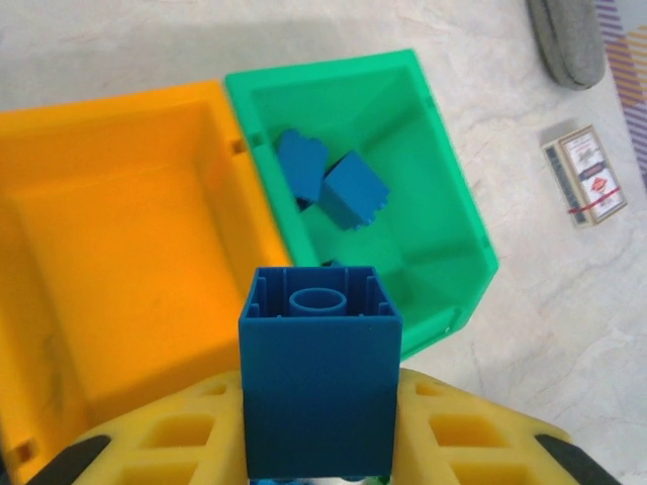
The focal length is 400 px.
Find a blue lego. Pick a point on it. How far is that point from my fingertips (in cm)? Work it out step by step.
Where the fingertips would meet: at (321, 393), depth: about 9.3 cm
Blue lego: at (319, 328), depth: about 7.6 cm
Forward = object depth - fingertip depth = 7.6 - 9.3 = -1.7 cm
Right of the fingertips: about 0.0 cm
Down from the fingertips: about -1.9 cm
Total distance = sqrt(forward^2 + right^2 + down^2) = sqrt((-1.7)^2 + 0.0^2 + (-1.9)^2) = 2.5 cm
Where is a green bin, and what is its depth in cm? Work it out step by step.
Location: (369, 105)
Edges: (317, 64), (428, 345)
Size in pixels = sqrt((428 - 317)^2 + (345 - 64)^2) = 302 px
Physical size: about 18.5 cm
Distance from the camera = focal length * physical size / size in pixels = 400 * 18.5 / 302 = 24.5 cm
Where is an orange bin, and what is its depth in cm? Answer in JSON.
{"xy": [137, 229], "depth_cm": 23.2}
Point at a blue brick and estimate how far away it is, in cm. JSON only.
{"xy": [301, 156], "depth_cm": 24.6}
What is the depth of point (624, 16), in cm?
49.9
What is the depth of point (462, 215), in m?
0.235
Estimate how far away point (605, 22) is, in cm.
51.4
